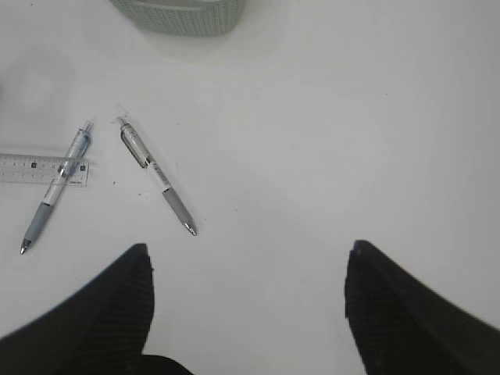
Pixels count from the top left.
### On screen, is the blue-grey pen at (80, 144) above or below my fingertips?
Above

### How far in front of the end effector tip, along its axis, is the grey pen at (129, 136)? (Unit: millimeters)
288 millimeters

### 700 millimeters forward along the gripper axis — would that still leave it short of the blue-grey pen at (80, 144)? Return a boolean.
False

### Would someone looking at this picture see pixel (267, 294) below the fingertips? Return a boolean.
True

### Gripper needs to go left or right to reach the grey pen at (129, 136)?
Left

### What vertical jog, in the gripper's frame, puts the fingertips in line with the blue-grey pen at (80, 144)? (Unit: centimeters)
6.9 centimeters down

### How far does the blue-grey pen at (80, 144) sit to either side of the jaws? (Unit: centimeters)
17.2 centimeters to the left

